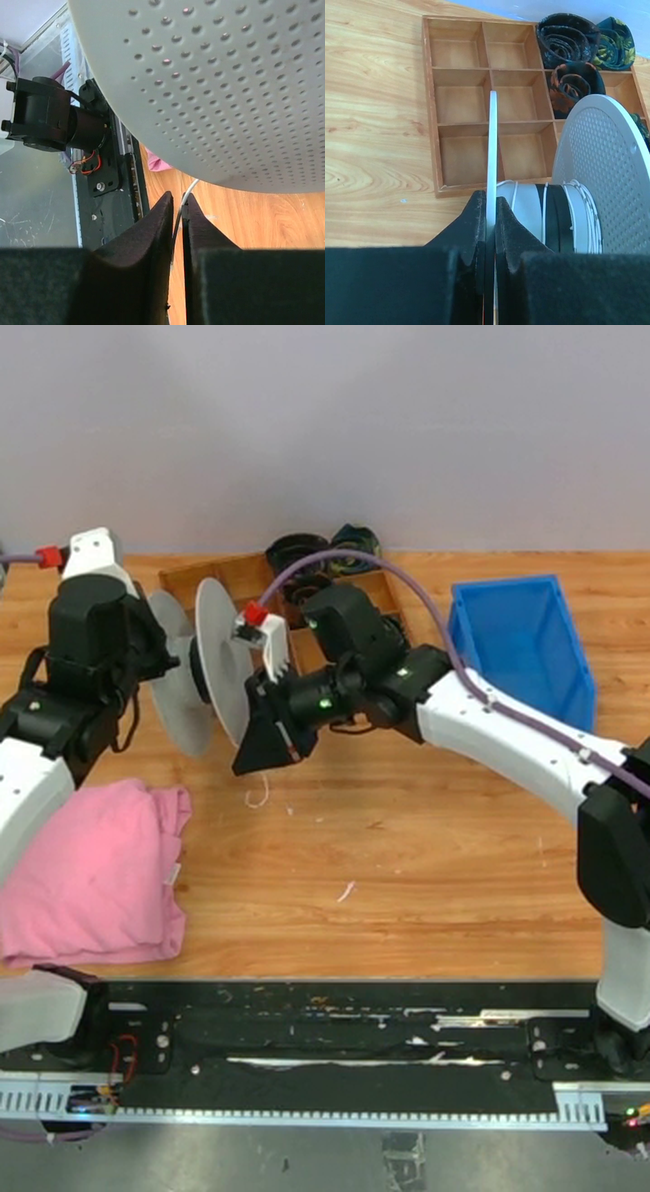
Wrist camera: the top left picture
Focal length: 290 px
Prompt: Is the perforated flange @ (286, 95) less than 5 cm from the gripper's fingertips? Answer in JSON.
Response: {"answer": false}

